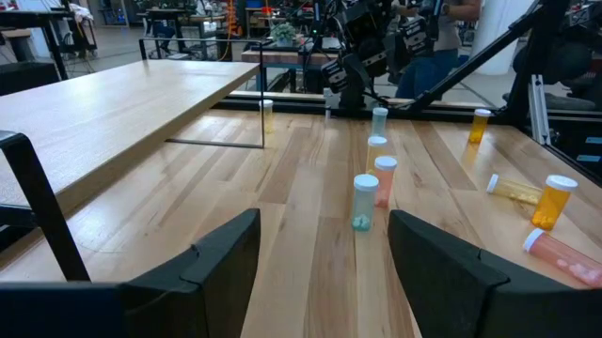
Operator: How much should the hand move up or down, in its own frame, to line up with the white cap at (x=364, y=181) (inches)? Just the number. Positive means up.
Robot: -2.7
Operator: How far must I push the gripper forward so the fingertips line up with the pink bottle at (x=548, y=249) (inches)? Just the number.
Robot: 6.7
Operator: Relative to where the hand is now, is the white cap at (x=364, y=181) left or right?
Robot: right
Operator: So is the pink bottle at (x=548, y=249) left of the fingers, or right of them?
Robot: right
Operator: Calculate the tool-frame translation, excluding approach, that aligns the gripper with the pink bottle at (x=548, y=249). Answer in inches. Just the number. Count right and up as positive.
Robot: [9.6, -5.0]
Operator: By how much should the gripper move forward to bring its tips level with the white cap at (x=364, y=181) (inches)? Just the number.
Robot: 8.3
